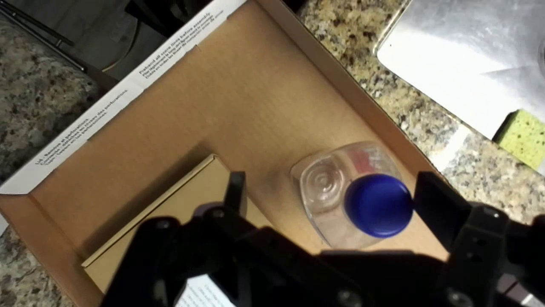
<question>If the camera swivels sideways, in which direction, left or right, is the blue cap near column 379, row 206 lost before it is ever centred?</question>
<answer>Left</answer>
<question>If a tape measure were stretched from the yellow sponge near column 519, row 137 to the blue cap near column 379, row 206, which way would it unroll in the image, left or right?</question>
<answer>Left</answer>
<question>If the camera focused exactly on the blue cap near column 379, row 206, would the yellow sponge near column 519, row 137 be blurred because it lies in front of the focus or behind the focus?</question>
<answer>Behind the focus</answer>
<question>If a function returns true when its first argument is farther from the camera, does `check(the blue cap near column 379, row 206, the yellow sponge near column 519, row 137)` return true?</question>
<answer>No</answer>
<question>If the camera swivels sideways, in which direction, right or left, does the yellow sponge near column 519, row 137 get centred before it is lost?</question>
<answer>Right</answer>
